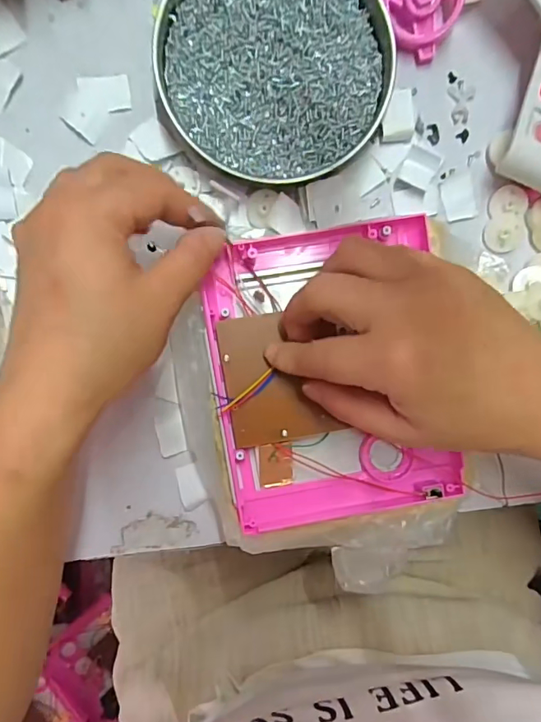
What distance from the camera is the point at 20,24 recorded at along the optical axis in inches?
12.38

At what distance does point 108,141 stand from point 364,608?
0.362 metres

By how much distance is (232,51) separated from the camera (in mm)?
309

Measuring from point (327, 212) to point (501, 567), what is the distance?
327mm

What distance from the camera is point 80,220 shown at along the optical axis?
0.205 meters

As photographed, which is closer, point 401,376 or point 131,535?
point 401,376

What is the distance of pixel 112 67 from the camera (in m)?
0.315

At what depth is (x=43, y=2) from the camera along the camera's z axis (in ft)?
1.036

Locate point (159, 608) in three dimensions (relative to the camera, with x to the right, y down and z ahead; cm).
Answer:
(-9.4, 20.9, 38.7)

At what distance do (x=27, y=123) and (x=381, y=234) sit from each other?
22.4 centimetres

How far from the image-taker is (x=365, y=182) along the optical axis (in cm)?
32.2

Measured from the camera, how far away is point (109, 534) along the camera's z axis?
30.5 centimetres

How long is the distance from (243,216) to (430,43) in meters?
0.153

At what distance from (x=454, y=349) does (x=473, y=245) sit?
153 millimetres

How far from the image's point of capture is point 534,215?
0.325 meters

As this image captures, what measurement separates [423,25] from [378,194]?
100 mm

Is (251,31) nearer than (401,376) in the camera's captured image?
No

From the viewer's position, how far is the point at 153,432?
30.7 centimetres

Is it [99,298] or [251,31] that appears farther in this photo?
[251,31]

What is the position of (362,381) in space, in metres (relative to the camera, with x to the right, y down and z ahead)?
(0.042, 0.010, 0.219)

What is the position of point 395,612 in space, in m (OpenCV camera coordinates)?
(0.094, 0.190, 0.346)
